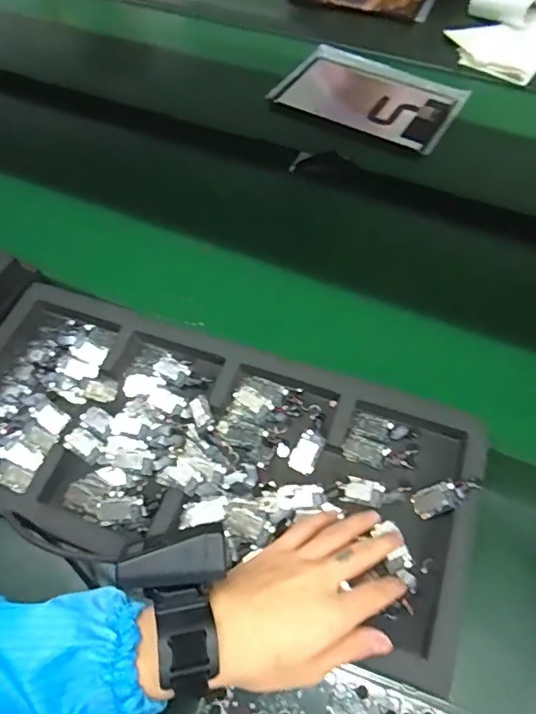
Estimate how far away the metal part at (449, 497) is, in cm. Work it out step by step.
Opposite edges: (412, 509), (480, 485)
Actual size ≈ 6.1 cm
Size in the image = √((480 - 412)² + (509 - 485)²) = 72 px
Focal length ≈ 480 px
Distance from the camera = focal length × actual size / size in the image = 480 × 6.1 / 72 = 40.7 cm
